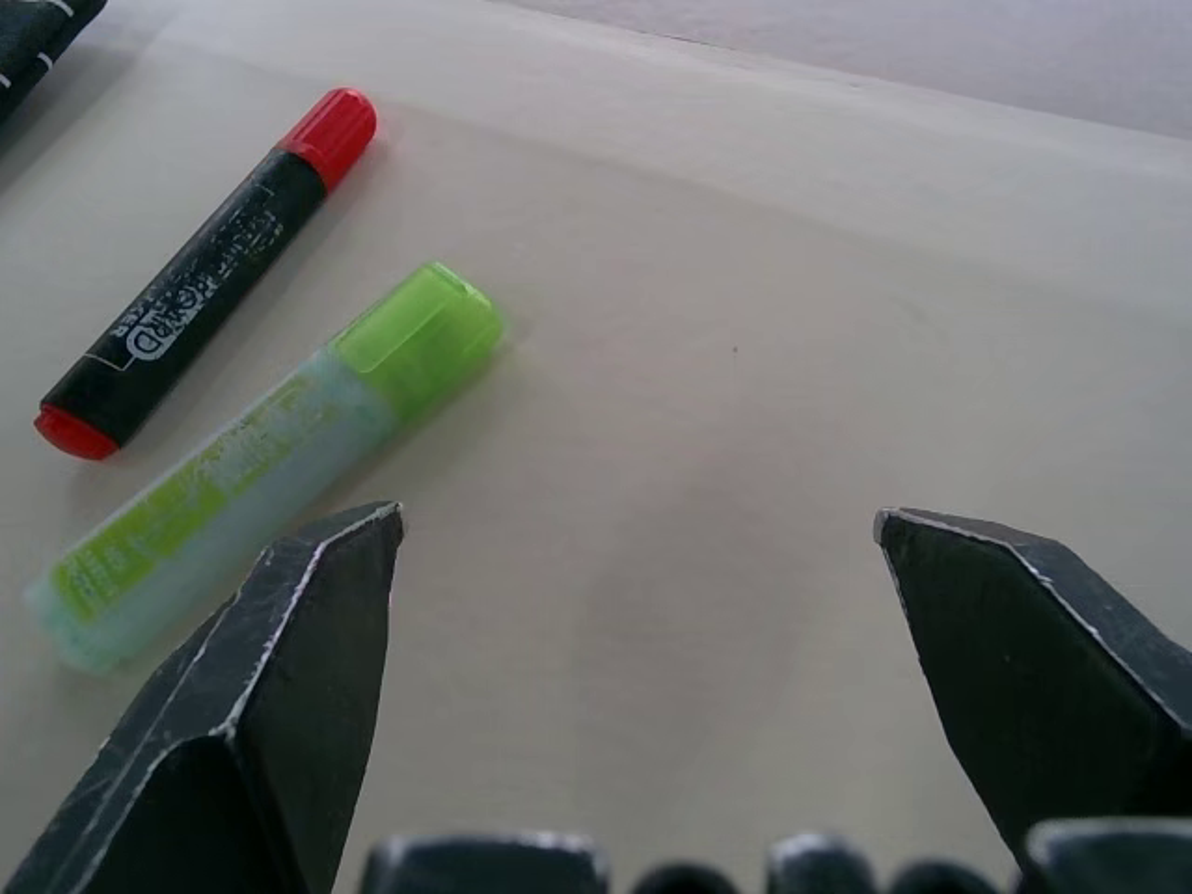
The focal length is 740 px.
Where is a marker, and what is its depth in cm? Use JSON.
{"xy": [108, 392], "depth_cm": 17.4}
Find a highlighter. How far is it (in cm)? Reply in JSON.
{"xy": [168, 548], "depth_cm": 15.8}
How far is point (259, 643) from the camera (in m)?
0.063
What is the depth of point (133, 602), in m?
0.155
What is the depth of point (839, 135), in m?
0.195
